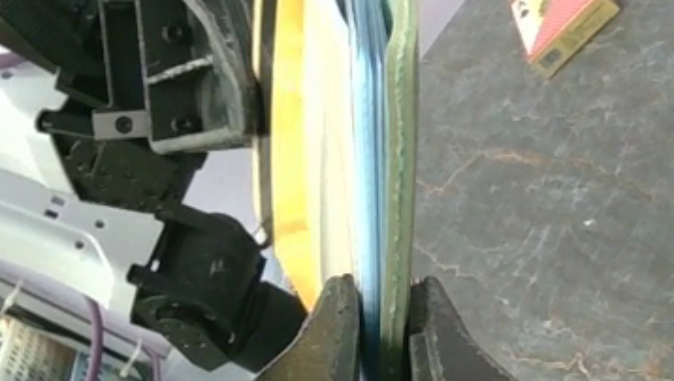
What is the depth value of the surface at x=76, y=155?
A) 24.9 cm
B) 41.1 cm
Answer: B
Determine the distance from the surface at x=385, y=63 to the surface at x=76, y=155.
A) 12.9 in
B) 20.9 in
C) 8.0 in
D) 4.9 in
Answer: A
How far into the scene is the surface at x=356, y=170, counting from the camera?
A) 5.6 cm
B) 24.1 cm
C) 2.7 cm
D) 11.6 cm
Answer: D
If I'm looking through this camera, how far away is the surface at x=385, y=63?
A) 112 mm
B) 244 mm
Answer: A
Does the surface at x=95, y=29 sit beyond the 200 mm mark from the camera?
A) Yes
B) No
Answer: A
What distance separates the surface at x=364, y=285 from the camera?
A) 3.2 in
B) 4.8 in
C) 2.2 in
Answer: B
